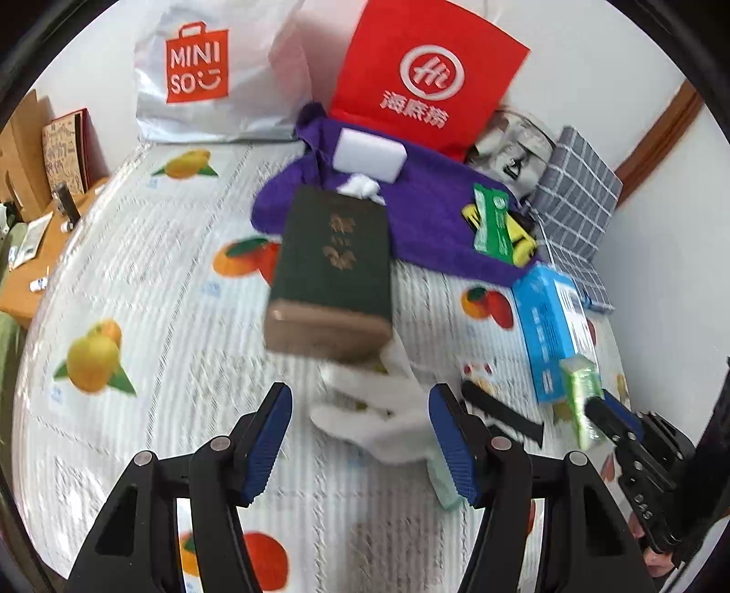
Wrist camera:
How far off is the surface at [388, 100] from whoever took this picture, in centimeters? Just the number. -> 30.0
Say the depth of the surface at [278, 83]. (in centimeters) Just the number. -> 22.5
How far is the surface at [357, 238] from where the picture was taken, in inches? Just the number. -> 7.6
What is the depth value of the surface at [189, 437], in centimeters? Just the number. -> 15.2
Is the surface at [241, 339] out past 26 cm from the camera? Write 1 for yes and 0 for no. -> 0
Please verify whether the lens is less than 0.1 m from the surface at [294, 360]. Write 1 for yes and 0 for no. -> 0
